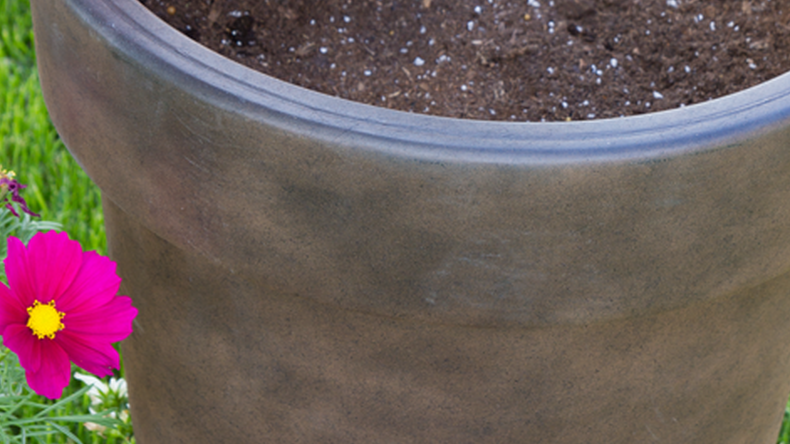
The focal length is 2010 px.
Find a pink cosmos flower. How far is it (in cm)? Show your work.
Location: (59, 310)
Edge pixels: (34, 235), (93, 374)
Apparent span = sqrt((93 - 34)**2 + (374 - 235)**2) = 151 px
Physical span ~ 6.0 cm
Depth = focal length * physical span / apparent span = 2010 * 6.0 / 151 = 79.9 cm
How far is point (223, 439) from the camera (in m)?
0.834
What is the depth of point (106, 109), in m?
0.775
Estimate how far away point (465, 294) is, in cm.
73.5
